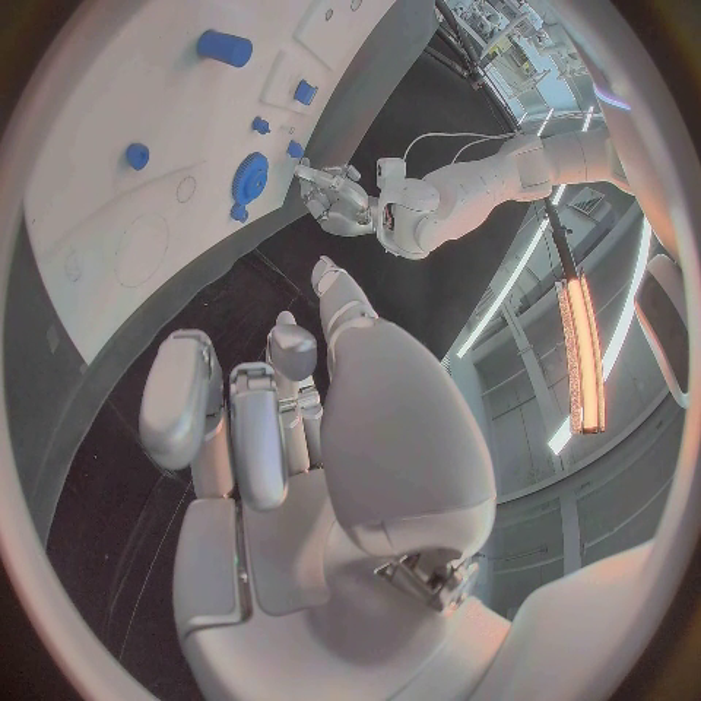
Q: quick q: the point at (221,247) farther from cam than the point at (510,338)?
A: no
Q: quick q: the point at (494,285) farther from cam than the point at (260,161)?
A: yes
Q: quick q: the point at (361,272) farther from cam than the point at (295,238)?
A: yes
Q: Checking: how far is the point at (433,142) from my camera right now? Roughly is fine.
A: about 70 centimetres
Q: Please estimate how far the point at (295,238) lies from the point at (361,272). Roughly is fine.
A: about 40 centimetres
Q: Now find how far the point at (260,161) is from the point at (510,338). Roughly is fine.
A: about 314 centimetres
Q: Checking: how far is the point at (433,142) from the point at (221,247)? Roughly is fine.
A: about 104 centimetres
